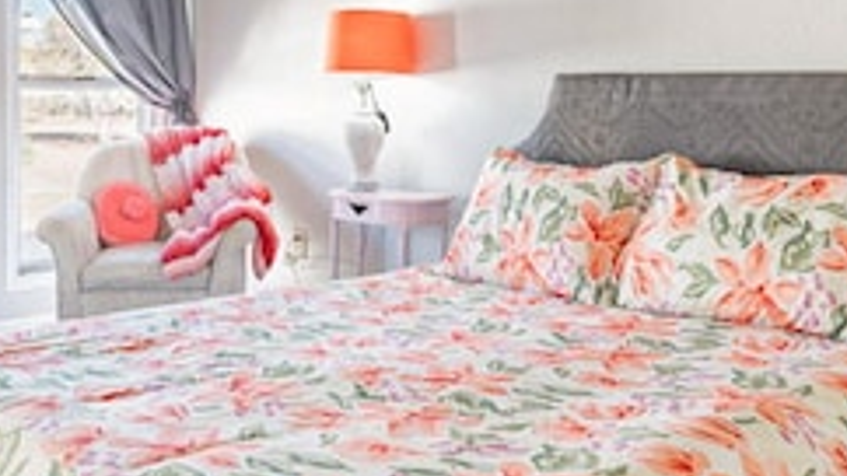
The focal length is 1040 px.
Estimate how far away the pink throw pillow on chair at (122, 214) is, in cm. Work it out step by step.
Opposite edges: (93, 214), (161, 214)
Physical size ≈ 28.3 cm
Apparent size = 161 − 93 = 68 px
Depth = focal length × physical size ÷ apparent size = 1040 × 28.3 ÷ 68 = 432.8 cm
